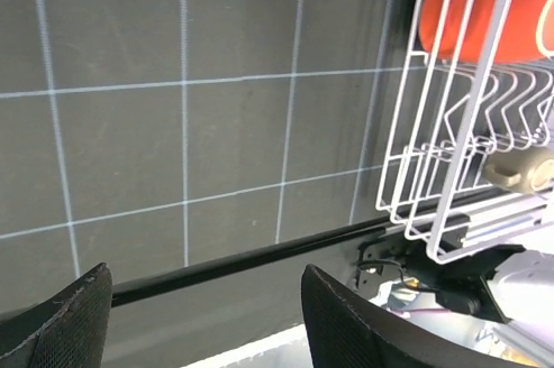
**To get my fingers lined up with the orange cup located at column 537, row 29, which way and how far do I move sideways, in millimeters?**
255 mm to the right.

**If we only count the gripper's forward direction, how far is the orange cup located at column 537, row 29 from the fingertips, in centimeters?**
24.6 cm.

